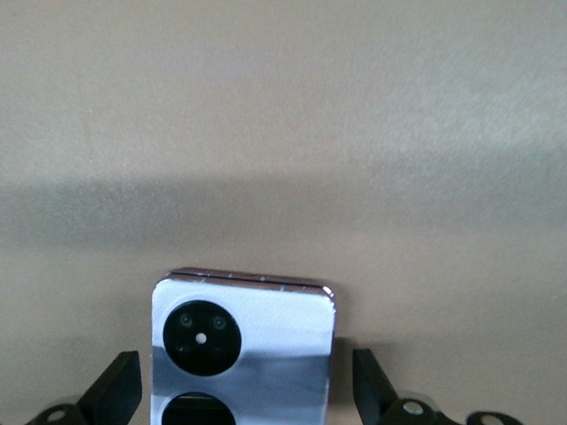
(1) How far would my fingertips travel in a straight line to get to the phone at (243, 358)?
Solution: 26 mm
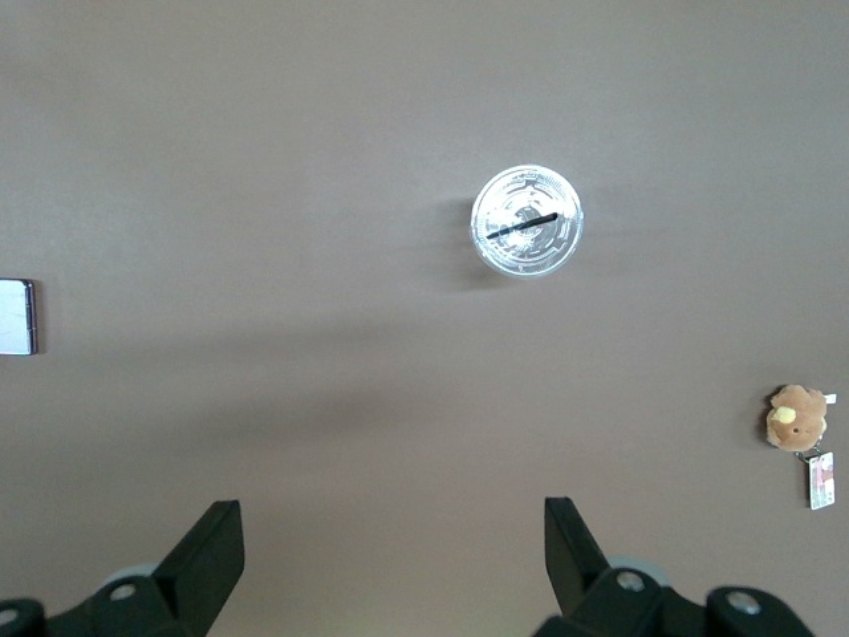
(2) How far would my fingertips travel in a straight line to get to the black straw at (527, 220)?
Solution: 338 mm
